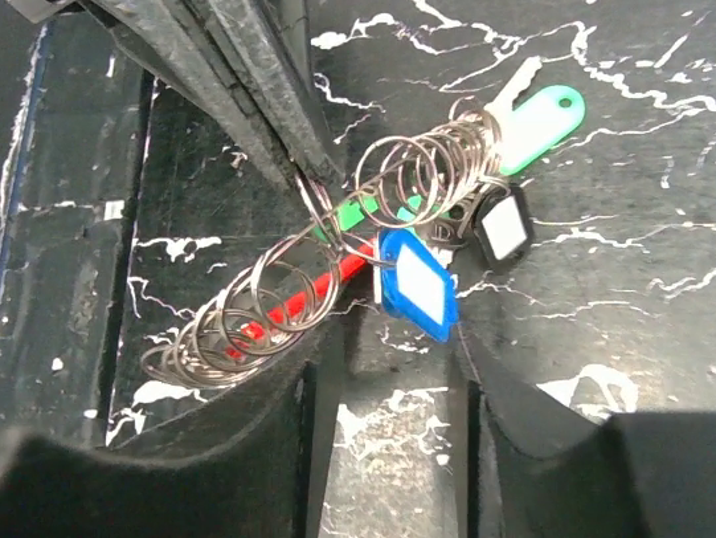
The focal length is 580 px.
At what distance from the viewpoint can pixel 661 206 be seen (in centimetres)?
20.7

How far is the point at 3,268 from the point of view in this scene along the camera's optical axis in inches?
11.64

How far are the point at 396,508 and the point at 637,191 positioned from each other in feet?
0.496

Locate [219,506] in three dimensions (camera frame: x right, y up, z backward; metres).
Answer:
(-0.015, -0.026, -0.064)

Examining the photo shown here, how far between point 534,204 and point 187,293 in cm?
15.4

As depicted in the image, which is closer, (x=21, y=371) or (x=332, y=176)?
(x=332, y=176)

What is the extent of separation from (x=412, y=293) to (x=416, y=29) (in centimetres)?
14.9

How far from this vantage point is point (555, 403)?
87 mm

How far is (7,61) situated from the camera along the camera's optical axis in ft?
1.068

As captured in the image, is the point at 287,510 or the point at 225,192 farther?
the point at 225,192

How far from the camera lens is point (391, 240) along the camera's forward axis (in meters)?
0.159

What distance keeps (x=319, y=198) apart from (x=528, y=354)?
0.121 metres

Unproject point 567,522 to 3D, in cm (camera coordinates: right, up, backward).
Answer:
(1.9, -2.4, -5.2)

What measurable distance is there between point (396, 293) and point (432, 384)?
0.075 m

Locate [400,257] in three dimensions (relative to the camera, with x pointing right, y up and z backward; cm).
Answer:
(1.2, 0.3, -16.0)

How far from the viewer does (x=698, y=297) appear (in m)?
0.196

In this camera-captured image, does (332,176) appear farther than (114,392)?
No

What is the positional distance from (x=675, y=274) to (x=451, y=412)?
0.098m

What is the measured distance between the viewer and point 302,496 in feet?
0.348

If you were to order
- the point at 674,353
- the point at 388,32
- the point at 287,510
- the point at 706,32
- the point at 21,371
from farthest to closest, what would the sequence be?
the point at 21,371 > the point at 388,32 > the point at 706,32 > the point at 674,353 > the point at 287,510

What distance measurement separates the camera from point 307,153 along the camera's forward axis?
0.374 ft

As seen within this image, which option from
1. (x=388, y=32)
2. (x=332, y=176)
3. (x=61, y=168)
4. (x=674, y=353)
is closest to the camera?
(x=332, y=176)

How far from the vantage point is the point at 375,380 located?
227 mm
